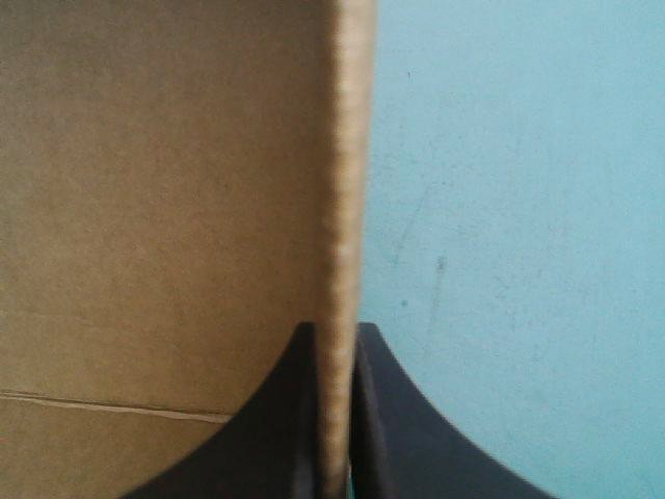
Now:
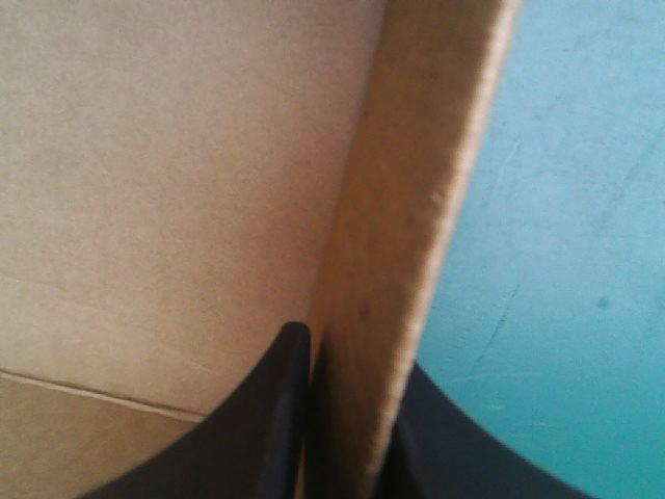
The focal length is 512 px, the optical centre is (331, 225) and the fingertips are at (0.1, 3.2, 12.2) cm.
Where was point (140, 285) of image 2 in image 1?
[153, 302]
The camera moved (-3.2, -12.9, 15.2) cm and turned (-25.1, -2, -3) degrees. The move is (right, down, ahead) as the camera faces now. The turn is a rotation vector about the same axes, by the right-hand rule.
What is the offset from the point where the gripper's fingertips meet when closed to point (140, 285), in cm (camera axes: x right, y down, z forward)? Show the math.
Same point in image 1: (153, 302)
Lens distortion: small
Corrected for the turn = (153, 302) rotated by (25.1, 2, 3) degrees = (169, 64)
Shift in y = 64 − 285 = -221 px
Pixels from centre = 64 − 225 = -161 px
Depth = (focal length × move down − pixels from centre × move ahead) ÷ shift = (512 × (-12.9) − (-161) × 15.2) ÷ (-221) = (-6604.8 − (-2447.2)) ÷ (-221) = -4157.6 ÷ (-221) = 18.8 cm
Right of the camera = (x − centre x) × depth ÷ focal length = (140 − 331) × 18.8 ÷ 512 = -7.0 cm
Down from the camera = (y − centre y) × depth ÷ focal length = (285 − 225) × 18.8 ÷ 512 = 2.2 cm
Offset = (right, down, depth) − fingertips = (-7.0, 2.2, 18.8) − (0.1, 3.2, 12.2) = (-7.1, -1.0, 6.6) cm
If I closed now, would that point be between the fingertips? no
